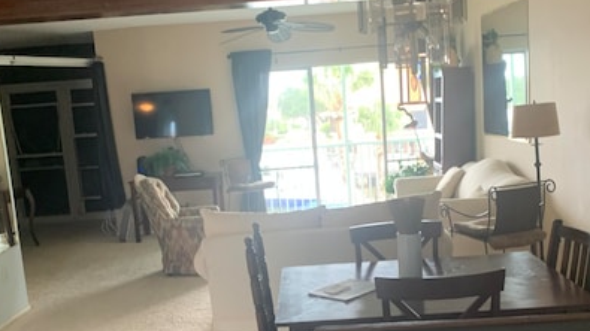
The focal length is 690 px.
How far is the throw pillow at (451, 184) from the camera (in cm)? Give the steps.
Edges: (457, 167), (441, 198)
True size ≈ 30.0 cm
Apparent size = sqrt((457 - 441)^2 + (198 - 167)^2) = 35 px
Depth = focal length * true size / apparent size = 690 * 30.0 / 35 = 591.4 cm
